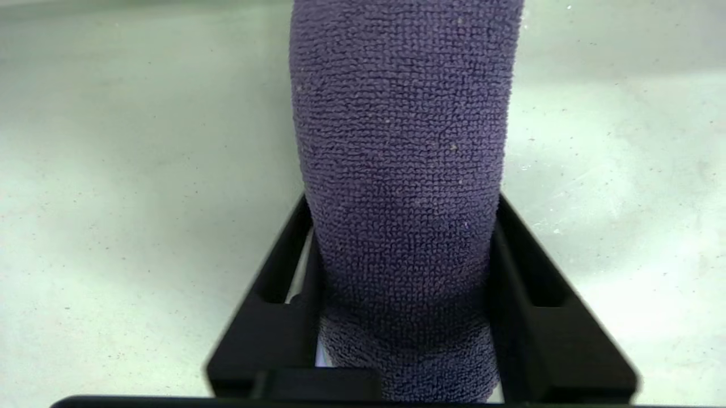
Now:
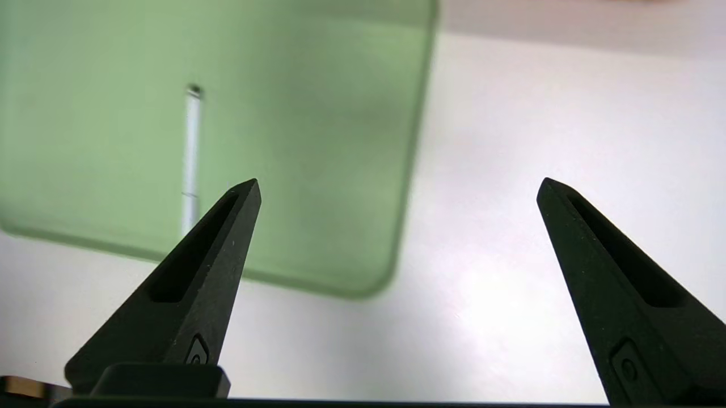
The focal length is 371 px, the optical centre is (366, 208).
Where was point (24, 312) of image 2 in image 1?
out of view
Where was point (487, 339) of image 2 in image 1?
out of view
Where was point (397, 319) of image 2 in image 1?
out of view
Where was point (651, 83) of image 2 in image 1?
out of view
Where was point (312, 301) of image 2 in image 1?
out of view
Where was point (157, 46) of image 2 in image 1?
[194, 204]
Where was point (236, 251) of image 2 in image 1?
on the gripper
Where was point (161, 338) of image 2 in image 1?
on the gripper
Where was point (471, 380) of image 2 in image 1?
out of view
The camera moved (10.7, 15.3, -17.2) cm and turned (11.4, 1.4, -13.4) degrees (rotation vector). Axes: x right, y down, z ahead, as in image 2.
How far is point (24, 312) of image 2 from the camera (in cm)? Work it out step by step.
Same point in image 1: out of view, so can't triangulate
Estimated depth ≈ 34.0 cm
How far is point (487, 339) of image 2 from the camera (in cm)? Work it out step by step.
Same point in image 1: out of view, so can't triangulate
Estimated depth ≈ 31.2 cm
